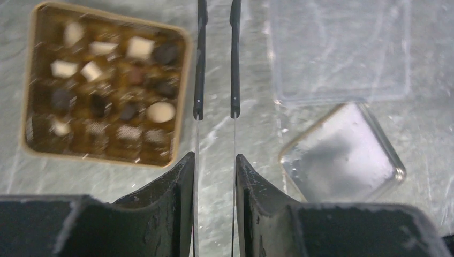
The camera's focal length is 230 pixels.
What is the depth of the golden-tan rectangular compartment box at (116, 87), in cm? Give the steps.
Real size ≈ 18.2 cm
Opposite edges: (26, 75), (184, 96)
Apparent size = √((184 − 26)² + (96 − 75)²) = 159 px
Depth = focal length × real size / apparent size = 230 × 18.2 / 159 = 26.3 cm
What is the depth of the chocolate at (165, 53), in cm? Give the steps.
Real size ≈ 3.5 cm
Opposite edges: (155, 60), (178, 47)
Apparent size = √((178 − 155)² + (60 − 47)²) = 26 px
Depth = focal length × real size / apparent size = 230 × 3.5 / 26 = 31.0 cm
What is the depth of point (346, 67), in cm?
39.1
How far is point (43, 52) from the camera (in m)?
0.270
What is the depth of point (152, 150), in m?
0.308
